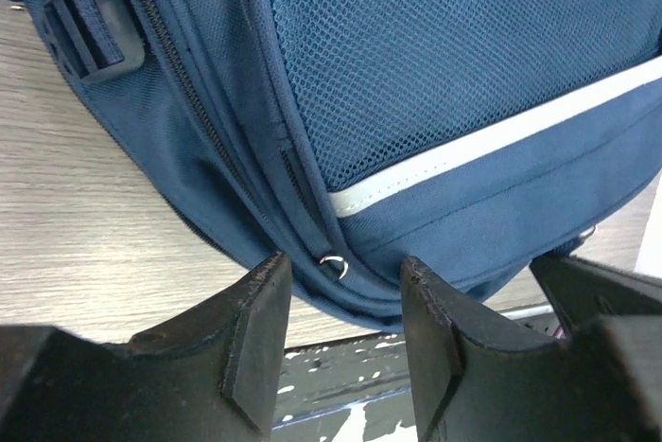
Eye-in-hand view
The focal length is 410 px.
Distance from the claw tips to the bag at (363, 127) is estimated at 2 inches.
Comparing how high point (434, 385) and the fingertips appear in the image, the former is lower.
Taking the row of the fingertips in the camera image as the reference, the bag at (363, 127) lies above it.
